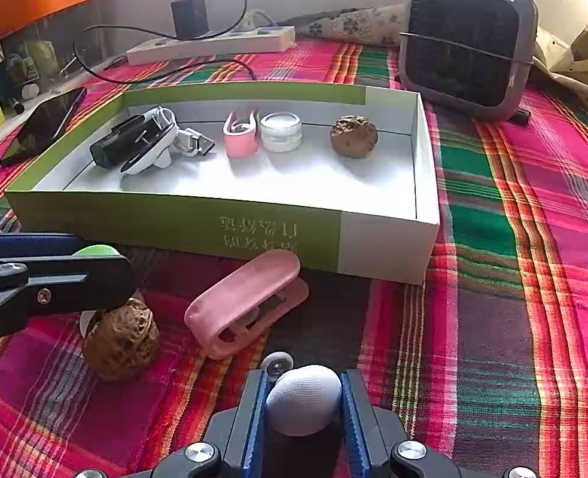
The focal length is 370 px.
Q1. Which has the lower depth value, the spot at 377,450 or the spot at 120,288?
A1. The spot at 377,450, it seems.

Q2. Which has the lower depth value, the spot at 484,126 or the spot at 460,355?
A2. The spot at 460,355, it seems.

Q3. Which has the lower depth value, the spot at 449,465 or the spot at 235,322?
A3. The spot at 449,465, it seems.

